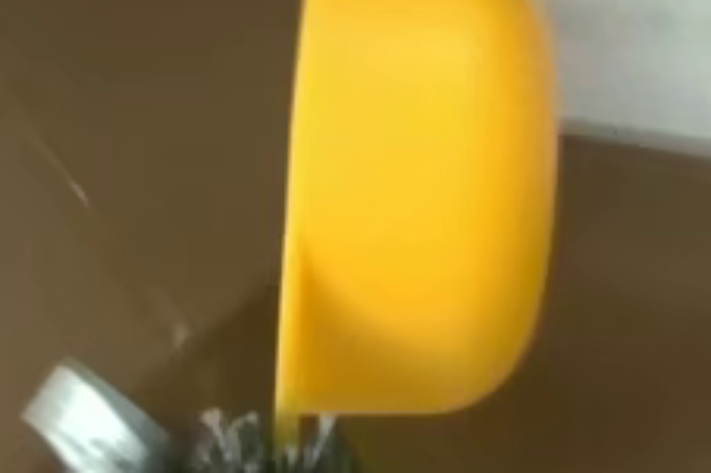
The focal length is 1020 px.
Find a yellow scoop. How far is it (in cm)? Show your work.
Location: (421, 186)
Endpoints: (288, 170), (551, 187)
Size in pixels = sqrt((551 - 288)**2 + (187 - 170)**2) = 264 px
True size ~ 2.6 cm
Distance from the camera = focal length * true size / size in pixels = 1020 * 2.6 / 264 = 10.0 cm
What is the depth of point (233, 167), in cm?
108.0
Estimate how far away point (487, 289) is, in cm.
9.5
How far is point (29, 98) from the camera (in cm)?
100.0
